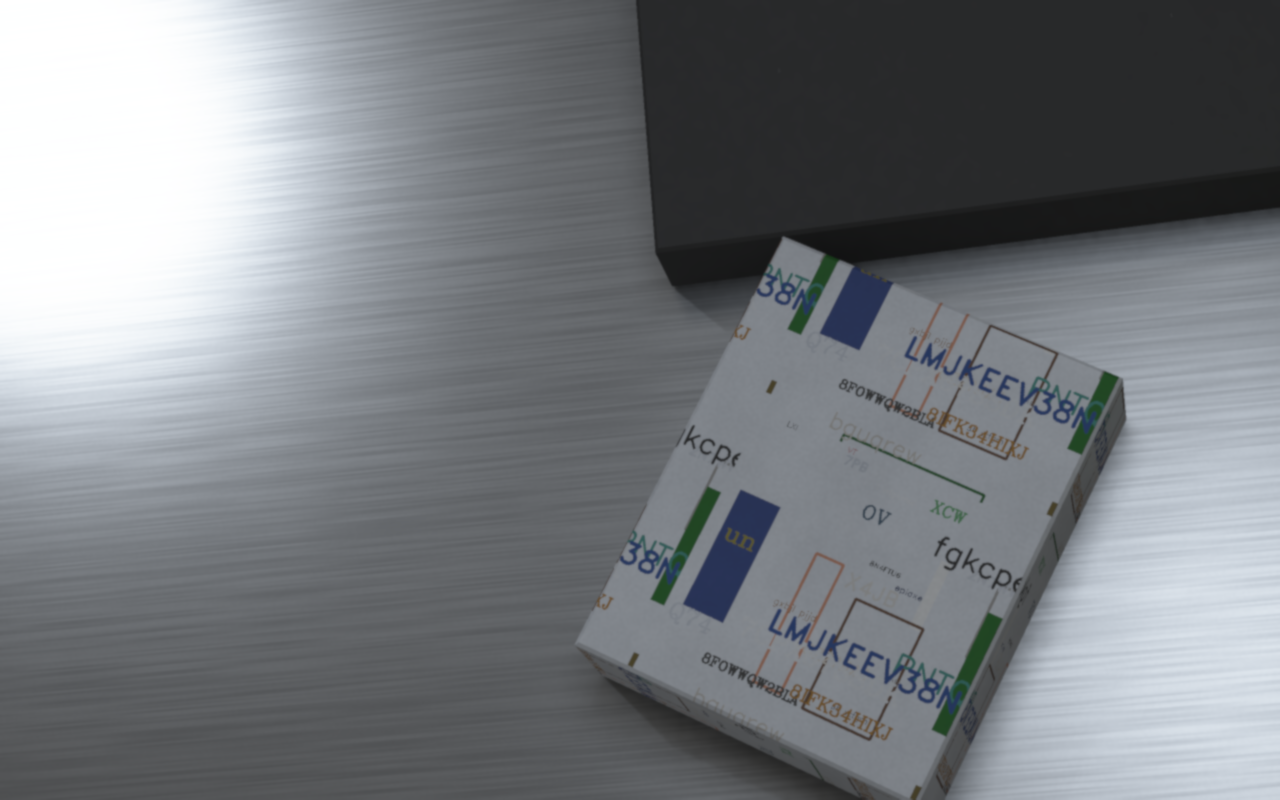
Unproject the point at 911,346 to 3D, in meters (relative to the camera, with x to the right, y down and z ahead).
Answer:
(0.055, -0.011, 0.604)

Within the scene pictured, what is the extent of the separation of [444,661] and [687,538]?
0.07 m

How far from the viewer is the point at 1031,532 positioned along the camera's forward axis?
588 mm

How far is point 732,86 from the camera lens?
637 millimetres

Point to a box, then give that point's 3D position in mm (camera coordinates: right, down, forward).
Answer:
(855, 528), at (43, 26, 595)

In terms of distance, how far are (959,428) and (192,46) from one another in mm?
211

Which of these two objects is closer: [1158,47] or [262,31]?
[1158,47]

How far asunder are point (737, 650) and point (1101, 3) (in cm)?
15.9

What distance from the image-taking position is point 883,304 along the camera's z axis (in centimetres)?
60.8

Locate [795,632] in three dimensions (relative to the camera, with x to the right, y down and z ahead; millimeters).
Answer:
(31, 46, 591)

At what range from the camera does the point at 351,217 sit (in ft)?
2.19

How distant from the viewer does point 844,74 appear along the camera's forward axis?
2.077 feet

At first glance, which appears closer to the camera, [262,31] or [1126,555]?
[1126,555]

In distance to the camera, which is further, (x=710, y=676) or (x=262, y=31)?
(x=262, y=31)

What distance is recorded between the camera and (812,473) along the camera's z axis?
1.969 ft

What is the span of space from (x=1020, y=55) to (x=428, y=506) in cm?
16.0

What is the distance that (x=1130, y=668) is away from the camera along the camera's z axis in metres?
0.61

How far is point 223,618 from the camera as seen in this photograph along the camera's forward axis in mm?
646
